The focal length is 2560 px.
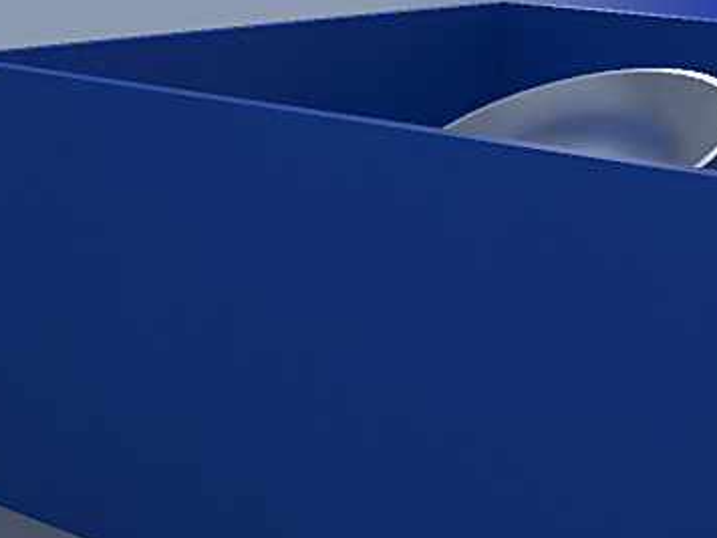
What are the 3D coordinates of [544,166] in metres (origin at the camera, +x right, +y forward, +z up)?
(0.053, 0.727, 0.029)

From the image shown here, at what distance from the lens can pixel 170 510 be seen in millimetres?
895

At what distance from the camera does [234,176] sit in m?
0.840

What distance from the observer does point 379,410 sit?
2.621 feet

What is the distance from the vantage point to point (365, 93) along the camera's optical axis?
1.109 metres

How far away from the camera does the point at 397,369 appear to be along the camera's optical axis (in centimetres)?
79.0

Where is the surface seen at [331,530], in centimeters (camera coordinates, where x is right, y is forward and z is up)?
(-0.9, 82.6, -8.4)

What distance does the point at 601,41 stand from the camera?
111.1cm

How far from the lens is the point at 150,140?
87.3 cm

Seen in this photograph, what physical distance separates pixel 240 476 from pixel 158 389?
51mm

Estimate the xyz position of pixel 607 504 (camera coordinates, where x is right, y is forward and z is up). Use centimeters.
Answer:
(7.0, 72.7, -6.7)

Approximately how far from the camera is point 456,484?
2.546ft

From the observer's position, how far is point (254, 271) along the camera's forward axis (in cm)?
83.8
